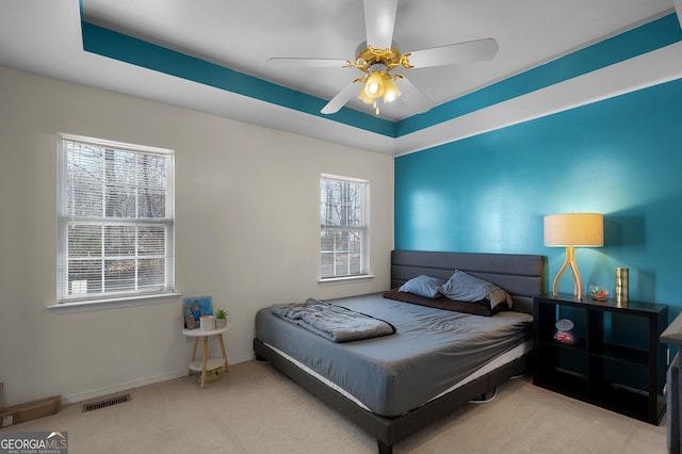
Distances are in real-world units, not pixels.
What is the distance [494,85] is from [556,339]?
7.85ft

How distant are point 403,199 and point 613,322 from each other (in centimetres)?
268

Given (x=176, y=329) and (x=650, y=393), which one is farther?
(x=176, y=329)

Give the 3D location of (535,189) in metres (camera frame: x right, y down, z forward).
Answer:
(1.97, -0.38, 3.37)

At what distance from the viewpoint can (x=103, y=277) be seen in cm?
280

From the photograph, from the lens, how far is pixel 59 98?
259 centimetres

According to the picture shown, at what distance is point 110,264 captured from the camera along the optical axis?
9.30 feet

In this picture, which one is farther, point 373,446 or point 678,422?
point 373,446

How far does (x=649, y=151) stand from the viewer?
2.70 metres

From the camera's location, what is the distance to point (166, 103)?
9.97 ft

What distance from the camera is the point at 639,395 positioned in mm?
2574

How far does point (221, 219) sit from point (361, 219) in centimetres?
199

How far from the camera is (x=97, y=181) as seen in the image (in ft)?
9.17

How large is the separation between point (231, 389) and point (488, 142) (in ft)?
11.8

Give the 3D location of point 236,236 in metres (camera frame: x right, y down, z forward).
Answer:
(-1.08, 0.09, 3.41)

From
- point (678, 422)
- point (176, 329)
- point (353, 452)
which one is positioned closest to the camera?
point (678, 422)

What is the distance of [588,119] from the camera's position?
3.01 metres

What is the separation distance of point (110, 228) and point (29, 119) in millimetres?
958

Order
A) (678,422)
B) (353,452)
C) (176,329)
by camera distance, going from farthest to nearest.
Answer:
(176,329)
(353,452)
(678,422)

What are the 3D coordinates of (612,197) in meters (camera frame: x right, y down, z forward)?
(2.36, -0.25, 2.88)

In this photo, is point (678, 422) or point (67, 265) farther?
point (67, 265)

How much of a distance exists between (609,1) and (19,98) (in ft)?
13.6

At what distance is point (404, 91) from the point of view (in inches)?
97.6
